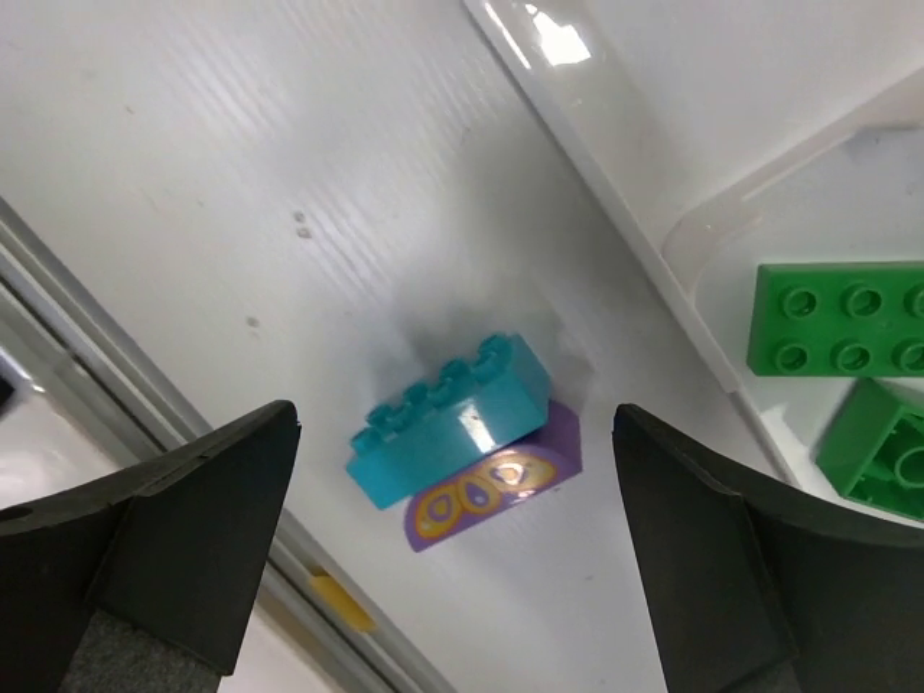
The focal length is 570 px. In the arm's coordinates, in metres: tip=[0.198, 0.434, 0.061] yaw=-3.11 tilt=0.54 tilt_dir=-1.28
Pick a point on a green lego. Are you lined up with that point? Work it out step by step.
Green lego: at (835, 321)
Spot straight below the gripper: (464, 387)
Offset right in the picture ≈ 0.101 m
Offset up in the picture ≈ 0.022 m
Picture right, in the arm's axes = (cos(yaw), sin(yaw)) = (cos(-3.11), sin(-3.11)) = (-1.000, -0.032)
Picture up, in the arm's axes = (-sin(yaw), cos(yaw)) = (0.032, -1.000)
Move = offset right · picture right + offset up · picture up = 0.101 · (-1.000, -0.032) + 0.022 · (0.032, -1.000) = (-0.100, -0.025) m
New position = tip + move = (0.198, 0.434) + (-0.100, -0.025) = (0.098, 0.409) m
Distance to move = √((-0.100)² + (-0.025)²) = 0.103 m
Lined up (within 0.02 m)? 0.103 ≥ 0.02, so no
